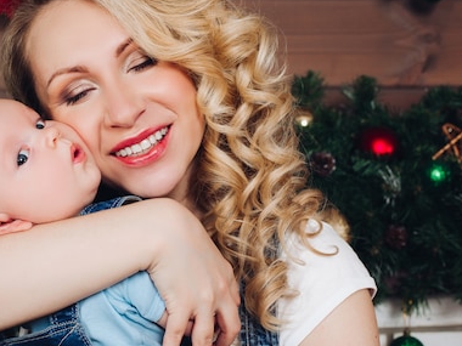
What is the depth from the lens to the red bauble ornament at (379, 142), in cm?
197.2
